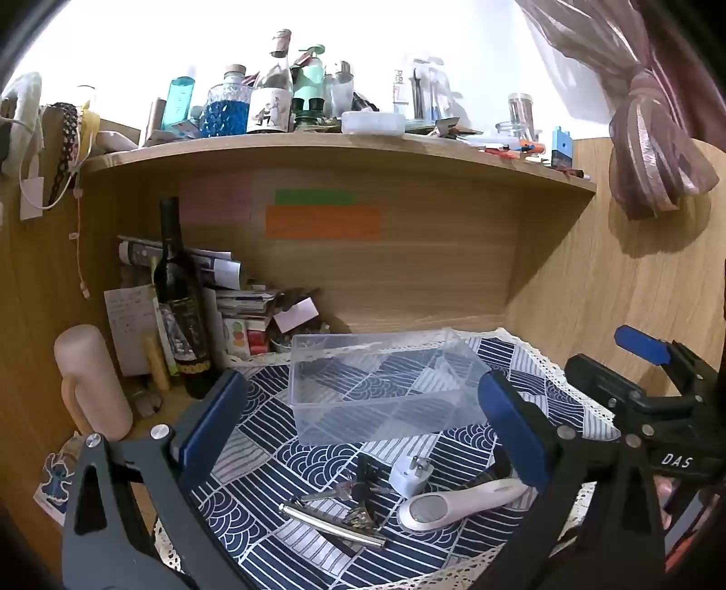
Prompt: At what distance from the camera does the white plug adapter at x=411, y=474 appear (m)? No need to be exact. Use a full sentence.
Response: The estimated depth of the white plug adapter at x=411, y=474 from the camera is 0.23 meters.

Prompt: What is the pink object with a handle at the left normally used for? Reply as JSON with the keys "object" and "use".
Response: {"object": "pink mug or pitcher", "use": "holding drinks"}

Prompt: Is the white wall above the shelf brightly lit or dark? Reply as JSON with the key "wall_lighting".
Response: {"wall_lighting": "bright"}

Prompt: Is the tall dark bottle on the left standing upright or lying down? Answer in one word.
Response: Upright

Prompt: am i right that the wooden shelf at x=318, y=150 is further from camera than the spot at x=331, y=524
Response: yes

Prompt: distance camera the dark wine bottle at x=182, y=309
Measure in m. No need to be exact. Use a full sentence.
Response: The depth at the dark wine bottle at x=182, y=309 is 0.31 meters.

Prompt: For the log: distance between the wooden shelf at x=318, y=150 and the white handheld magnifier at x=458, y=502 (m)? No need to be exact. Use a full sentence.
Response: The distance from the wooden shelf at x=318, y=150 to the white handheld magnifier at x=458, y=502 is 0.39 meters.

